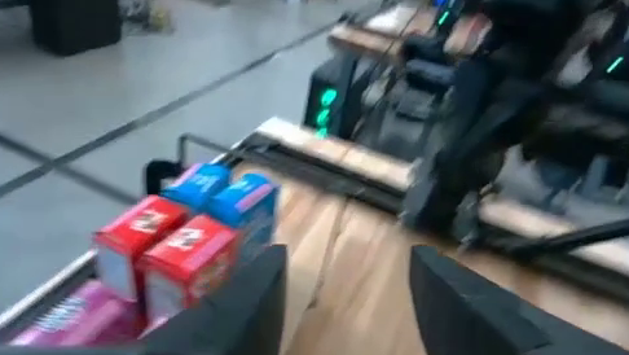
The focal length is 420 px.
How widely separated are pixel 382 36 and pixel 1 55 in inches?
106.73

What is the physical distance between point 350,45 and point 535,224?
44.55 inches

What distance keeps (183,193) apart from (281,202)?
12.01 inches

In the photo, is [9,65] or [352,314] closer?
[352,314]

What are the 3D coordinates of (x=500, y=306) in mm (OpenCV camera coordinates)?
(32, 22, 71)

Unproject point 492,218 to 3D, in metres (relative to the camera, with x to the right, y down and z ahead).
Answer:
(0.320, 0.074, 0.748)

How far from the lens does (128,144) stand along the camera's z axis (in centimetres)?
227.7

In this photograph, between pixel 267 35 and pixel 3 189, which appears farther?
pixel 267 35

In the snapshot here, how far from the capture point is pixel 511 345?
6.1 cm

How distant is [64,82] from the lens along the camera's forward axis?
2748 mm

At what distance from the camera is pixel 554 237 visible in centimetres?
65.3

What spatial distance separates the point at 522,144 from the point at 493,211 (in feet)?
1.58

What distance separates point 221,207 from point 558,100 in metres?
0.30

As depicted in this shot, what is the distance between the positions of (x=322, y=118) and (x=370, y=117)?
0.26 meters

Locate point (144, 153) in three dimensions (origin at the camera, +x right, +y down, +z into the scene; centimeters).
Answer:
(-90.3, -12.6, 222.8)

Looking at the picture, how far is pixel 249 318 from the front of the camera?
2.58 inches

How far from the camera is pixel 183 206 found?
1.319ft

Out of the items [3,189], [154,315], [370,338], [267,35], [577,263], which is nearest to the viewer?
[154,315]

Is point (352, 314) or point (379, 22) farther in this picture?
point (379, 22)

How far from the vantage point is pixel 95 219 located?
1.77 metres

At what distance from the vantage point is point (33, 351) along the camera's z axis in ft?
0.11

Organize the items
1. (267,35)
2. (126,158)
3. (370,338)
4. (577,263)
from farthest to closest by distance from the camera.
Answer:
1. (267,35)
2. (126,158)
3. (577,263)
4. (370,338)

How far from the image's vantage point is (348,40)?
1671 millimetres
